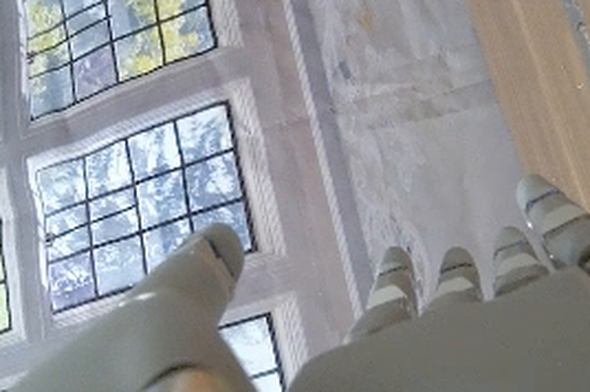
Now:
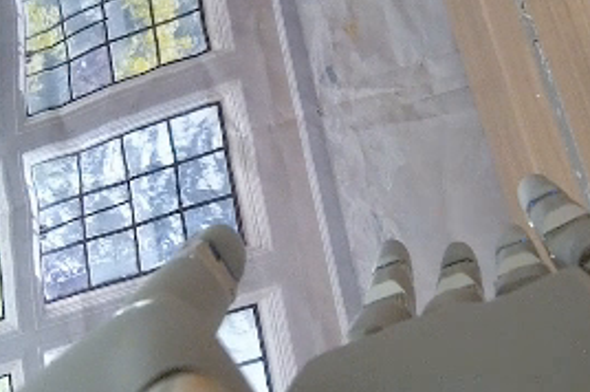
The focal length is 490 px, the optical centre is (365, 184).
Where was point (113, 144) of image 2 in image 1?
[119, 146]
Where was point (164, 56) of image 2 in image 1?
[169, 53]
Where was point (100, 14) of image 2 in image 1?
[103, 12]
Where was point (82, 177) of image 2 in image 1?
[88, 182]
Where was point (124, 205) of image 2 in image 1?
[130, 211]
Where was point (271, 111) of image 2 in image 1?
[283, 109]
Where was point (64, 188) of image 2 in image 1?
[70, 193]
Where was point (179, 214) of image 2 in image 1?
[188, 219]
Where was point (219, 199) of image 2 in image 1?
[228, 203]
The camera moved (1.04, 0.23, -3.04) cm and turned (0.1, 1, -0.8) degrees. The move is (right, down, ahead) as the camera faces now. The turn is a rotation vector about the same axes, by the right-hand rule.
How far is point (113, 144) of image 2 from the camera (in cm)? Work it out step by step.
Same point in image 1: (119, 146)
Lens distortion: small
Without the rotation = (119, 146) rotated by (-0.1, -1, 0.8) degrees = (109, 143)
Parallax in x = 109 - 113 = -4 px, too small to triangulate
Depth ≈ 63.2 cm
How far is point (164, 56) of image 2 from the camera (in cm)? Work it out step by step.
Same point in image 1: (169, 53)
Lens distortion: small, but non-square pixels can throw off triangulation
Depth ≈ 63.9 cm
